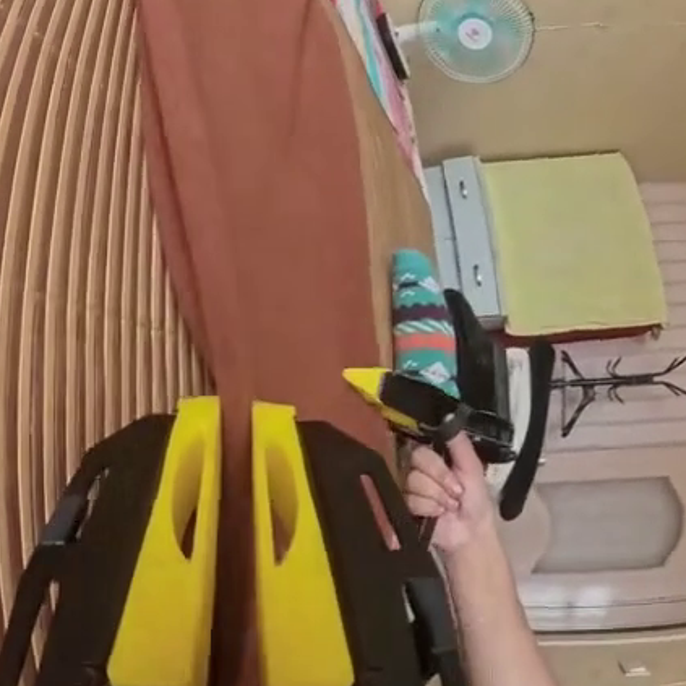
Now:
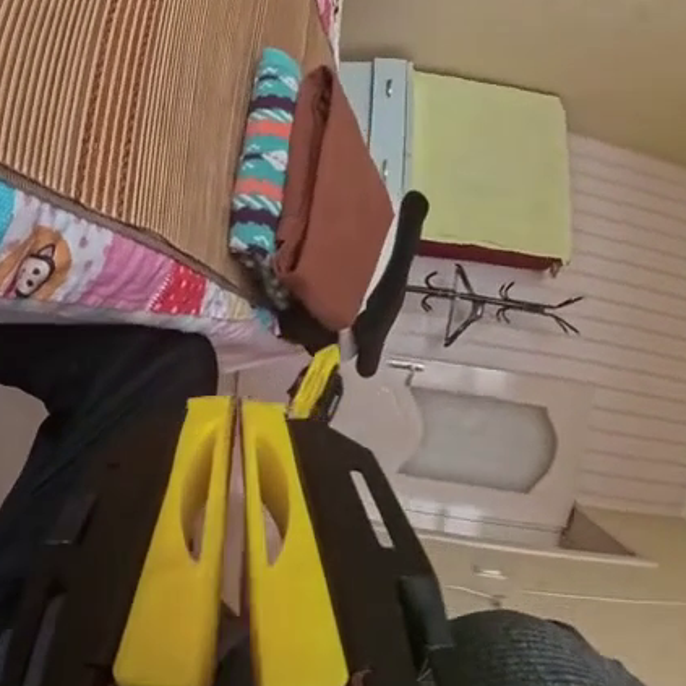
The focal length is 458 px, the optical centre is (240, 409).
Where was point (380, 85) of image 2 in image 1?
[454, 188]
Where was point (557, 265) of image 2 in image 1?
[657, 328]
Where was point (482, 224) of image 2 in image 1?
[578, 306]
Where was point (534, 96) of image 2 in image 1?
[598, 158]
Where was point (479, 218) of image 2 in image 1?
[574, 300]
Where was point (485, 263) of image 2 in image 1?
[587, 342]
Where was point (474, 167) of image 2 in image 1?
[559, 250]
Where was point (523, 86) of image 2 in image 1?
[585, 153]
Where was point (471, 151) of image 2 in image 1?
[553, 234]
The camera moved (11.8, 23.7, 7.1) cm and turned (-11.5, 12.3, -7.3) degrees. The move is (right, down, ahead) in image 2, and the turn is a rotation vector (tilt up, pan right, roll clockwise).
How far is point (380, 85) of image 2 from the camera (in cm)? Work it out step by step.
In image 1: (454, 188)
Lens distortion: too large to triangulate
Estimated depth ~ 207.0 cm
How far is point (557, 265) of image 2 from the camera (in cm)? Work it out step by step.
In image 1: (657, 328)
Lens distortion: too large to triangulate
Estimated depth ~ 218.5 cm
